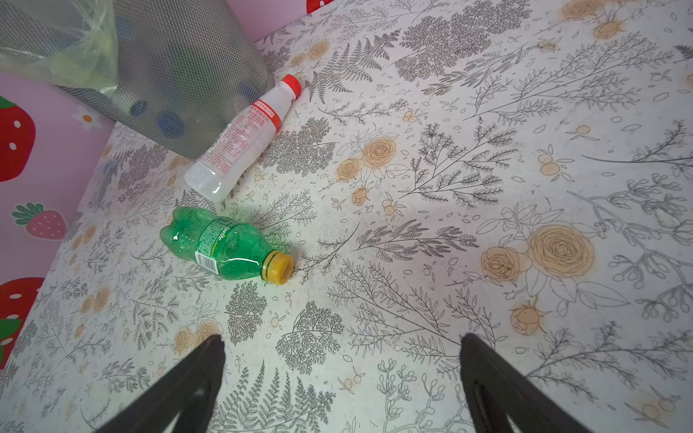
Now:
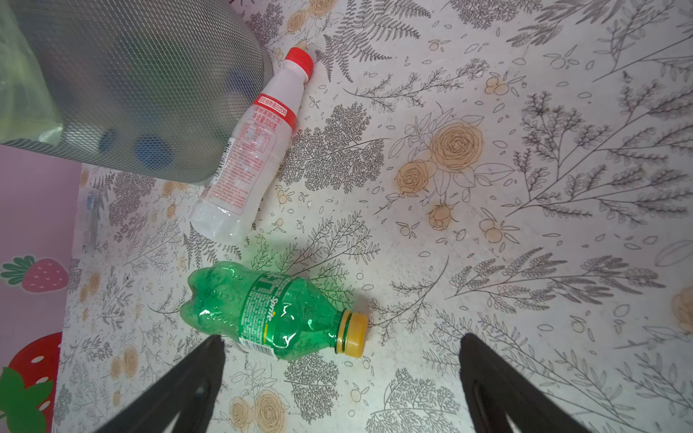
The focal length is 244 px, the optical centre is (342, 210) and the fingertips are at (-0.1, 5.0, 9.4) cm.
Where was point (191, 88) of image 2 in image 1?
[209, 88]
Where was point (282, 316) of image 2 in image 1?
[229, 240]
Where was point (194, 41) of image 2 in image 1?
[220, 58]
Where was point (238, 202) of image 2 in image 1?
[223, 168]
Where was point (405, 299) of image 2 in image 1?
[324, 251]
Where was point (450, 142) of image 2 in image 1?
[376, 148]
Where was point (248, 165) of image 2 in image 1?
[237, 144]
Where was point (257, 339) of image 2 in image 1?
[207, 252]
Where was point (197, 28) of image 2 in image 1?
[224, 50]
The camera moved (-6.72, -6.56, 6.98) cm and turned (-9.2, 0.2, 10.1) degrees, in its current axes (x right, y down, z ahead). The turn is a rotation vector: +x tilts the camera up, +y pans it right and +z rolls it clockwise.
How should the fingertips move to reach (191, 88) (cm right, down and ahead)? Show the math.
Same point in image 1: (209, 88)
Lens distortion: small, but non-square pixels can throw off triangulation
Depth ≈ 22.7 cm
Right of the camera ≈ -14.1 cm
Down from the camera ≈ -10.7 cm
Offset = (right, down, depth) - fingertips = (-14.1, -10.7, 22.7) - (-0.1, 5.0, 9.4) = (-14.0, -15.7, 13.3) cm
Would the fingertips close on that exact spot? no
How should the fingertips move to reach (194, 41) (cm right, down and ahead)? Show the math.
Same point in image 1: (220, 58)
Lens distortion: small, but non-square pixels can throw off triangulation
Depth ≈ 21.6 cm
Right of the camera ≈ -13.1 cm
Down from the camera ≈ -14.1 cm
Offset = (right, down, depth) - fingertips = (-13.1, -14.1, 21.6) - (-0.1, 5.0, 9.4) = (-13.0, -19.1, 12.2) cm
Would the fingertips close on that exact spot? no
